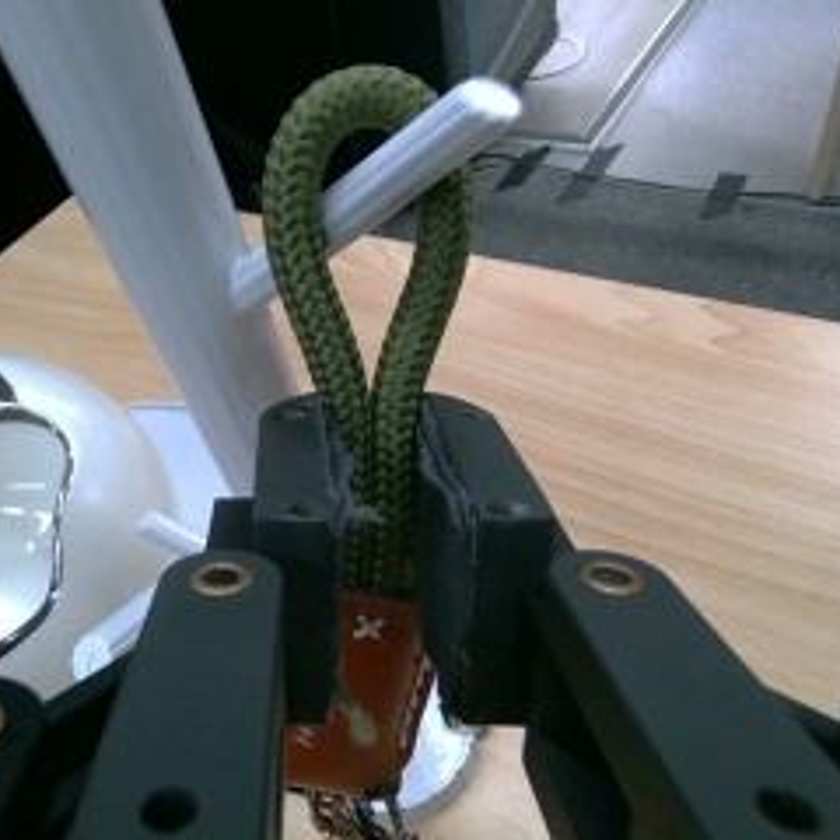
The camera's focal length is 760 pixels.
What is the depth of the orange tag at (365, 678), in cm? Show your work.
Physical span ~ 2.6 cm
Endpoints: (335, 791), (388, 599)
Span in pixels = sqrt((388 - 335)**2 + (791 - 599)**2) = 199 px
Depth = focal length * physical span / span in pixels = 760 * 2.6 / 199 = 9.9 cm
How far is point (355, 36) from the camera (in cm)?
129.2
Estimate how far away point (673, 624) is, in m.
0.064
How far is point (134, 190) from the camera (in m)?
0.099
